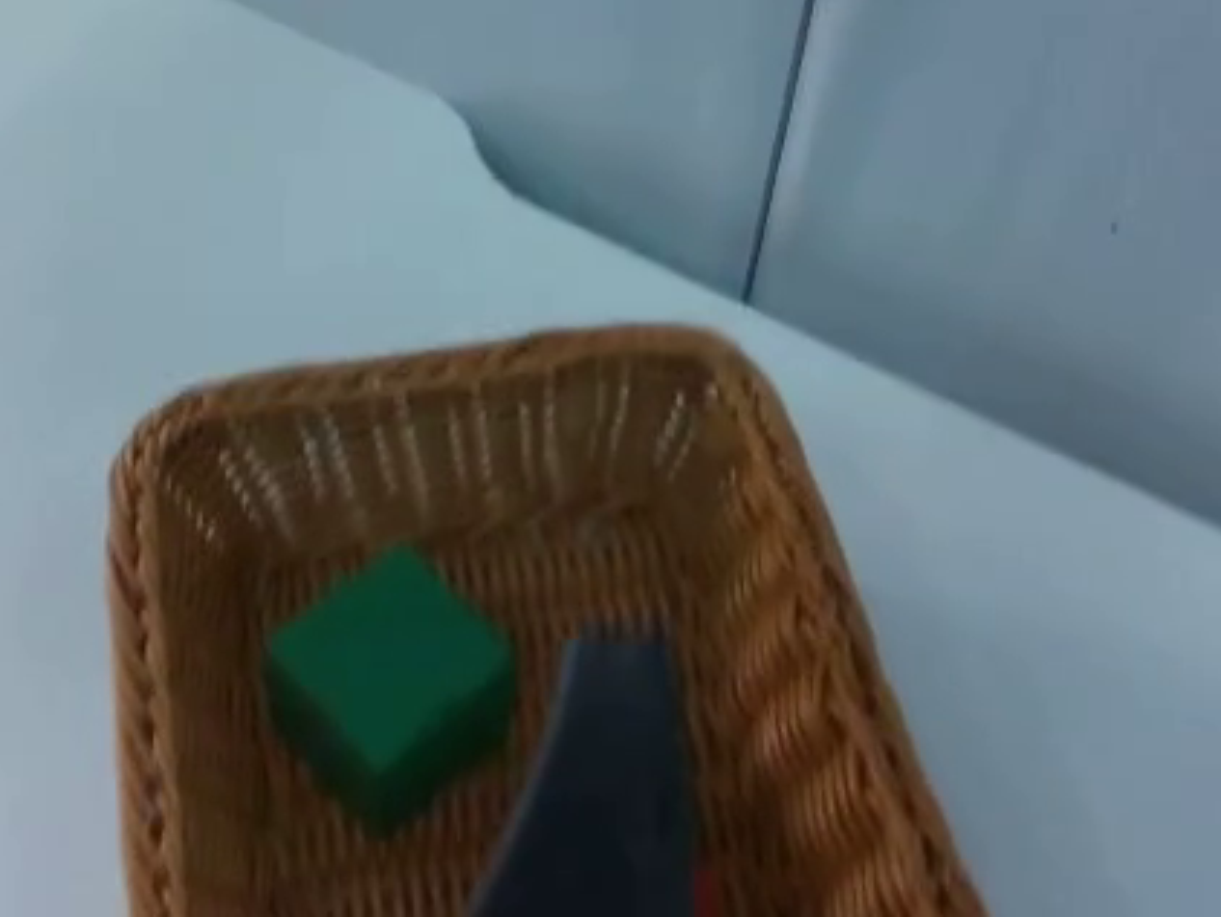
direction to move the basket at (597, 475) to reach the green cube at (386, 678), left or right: left
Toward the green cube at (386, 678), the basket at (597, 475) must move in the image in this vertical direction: down.
